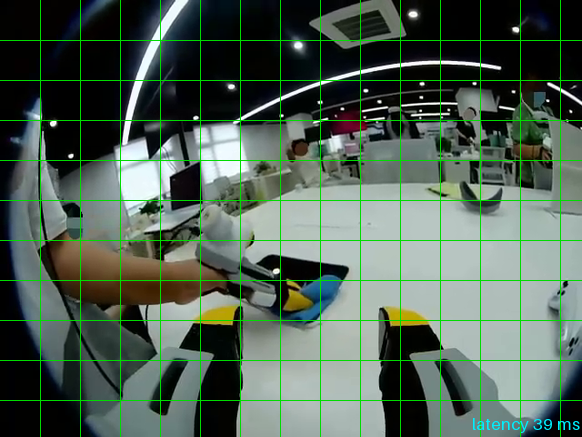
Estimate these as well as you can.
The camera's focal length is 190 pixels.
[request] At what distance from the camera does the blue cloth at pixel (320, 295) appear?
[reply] approximately 11.1 inches
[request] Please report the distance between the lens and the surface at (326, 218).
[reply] approximately 26.3 inches
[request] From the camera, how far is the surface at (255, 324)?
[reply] approximately 10.7 inches
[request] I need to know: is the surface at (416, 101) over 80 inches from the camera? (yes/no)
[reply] yes
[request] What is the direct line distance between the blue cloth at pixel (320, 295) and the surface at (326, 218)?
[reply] approximately 16.1 inches
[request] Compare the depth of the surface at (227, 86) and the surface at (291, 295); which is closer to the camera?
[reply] the surface at (291, 295)
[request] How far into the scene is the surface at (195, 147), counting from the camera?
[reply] approximately 161.6 inches
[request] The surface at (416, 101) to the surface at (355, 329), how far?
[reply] approximately 256.0 inches
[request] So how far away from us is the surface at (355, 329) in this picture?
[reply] approximately 9.0 inches
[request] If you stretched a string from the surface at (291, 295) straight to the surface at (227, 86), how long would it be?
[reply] approximately 165.2 inches
